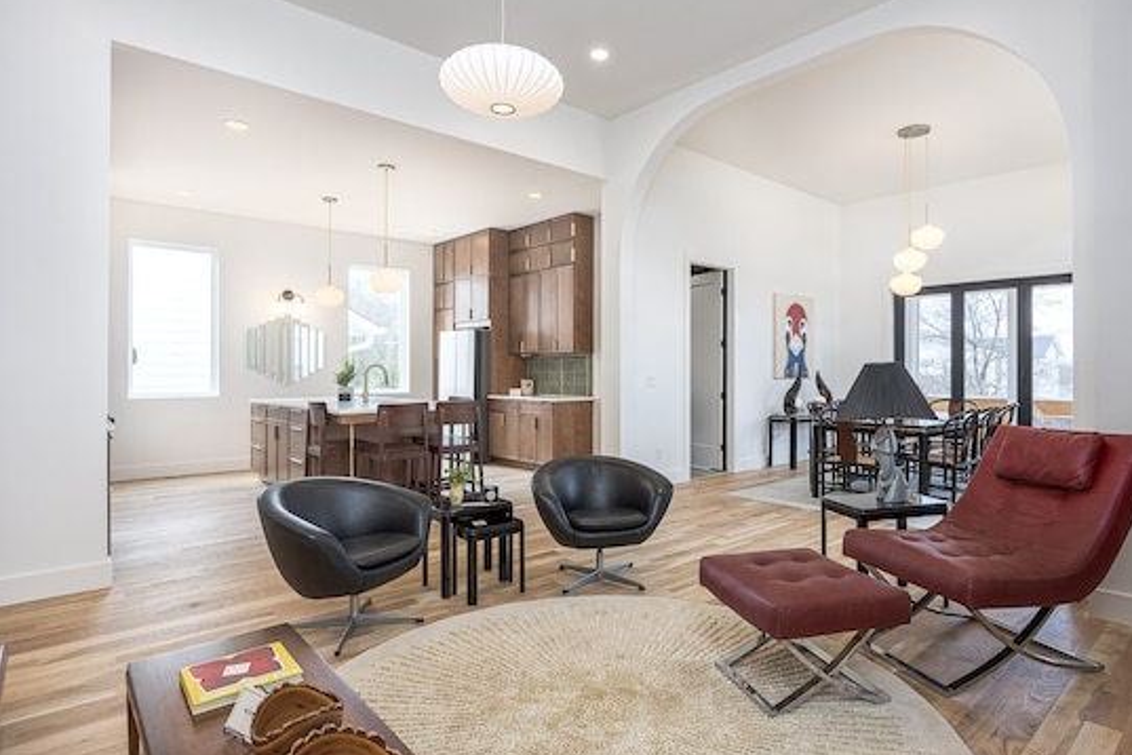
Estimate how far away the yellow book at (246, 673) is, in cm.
169.3
